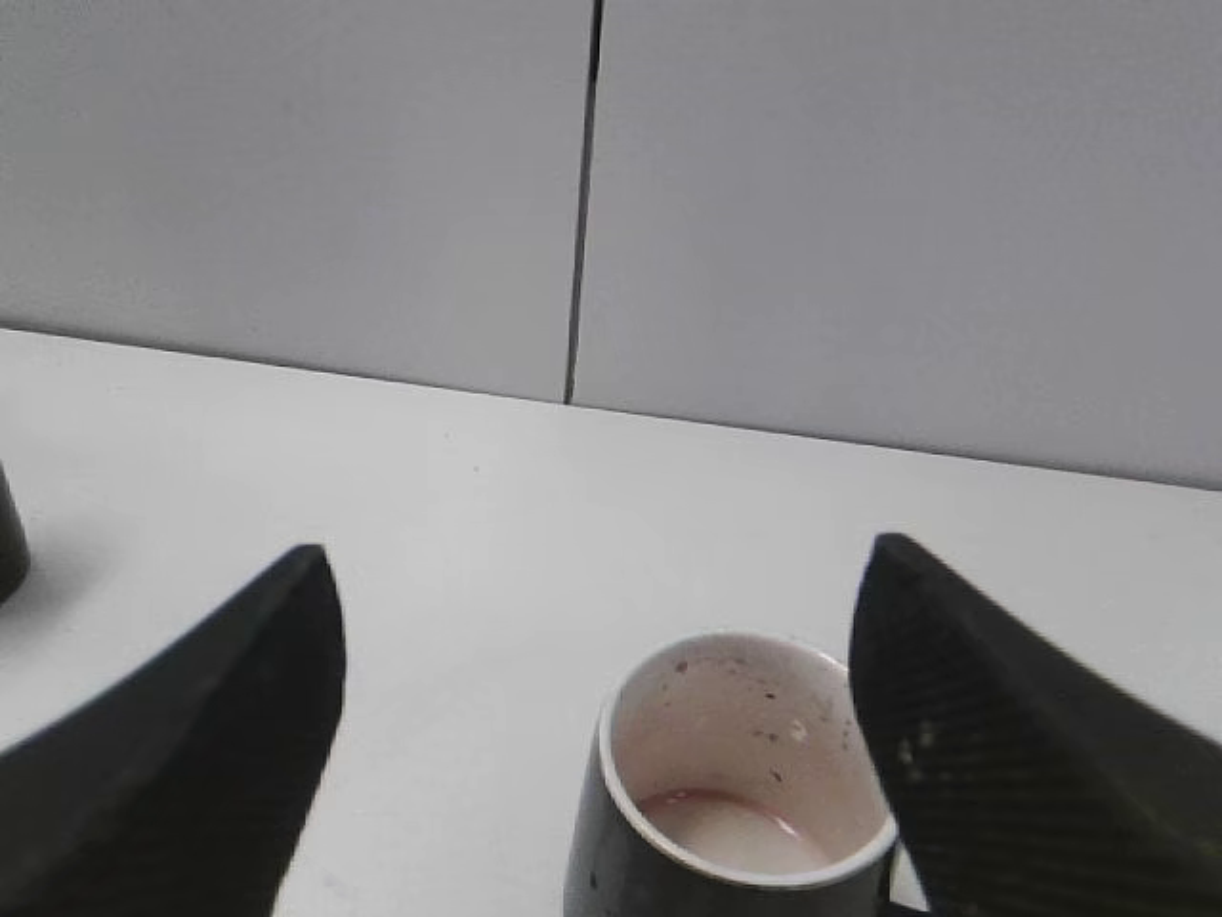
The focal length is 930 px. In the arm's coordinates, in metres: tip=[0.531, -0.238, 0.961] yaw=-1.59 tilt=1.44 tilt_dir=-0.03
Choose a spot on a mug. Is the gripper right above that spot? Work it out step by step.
Mug: pixel (736, 805)
Going straight down, the gripper lands: below the picture
Error right in the picture ≈ 0.050 m
Error up in the picture ≈ 0.098 m
Picture right, in the arm's axes = (cos(yaw), sin(yaw)) = (cos(-1.59), sin(-1.59)) = (-0.019, -1.000)
Picture up, in the arm's axes = (-sin(yaw), cos(yaw)) = (1.000, -0.019)
Move = error right × picture right + error up × picture up = 0.050 × (-0.019, -1.000) + 0.098 × (1.000, -0.019) = (0.097, -0.052) m
Target = tip + move = (0.531, -0.238) + (0.097, -0.052) = (0.628, -0.290) m
Length of the move = √(0.097² + (-0.052)²) = 0.110 m
Lined up (within 0.02 m)? 0.110 ≥ 0.02, so no
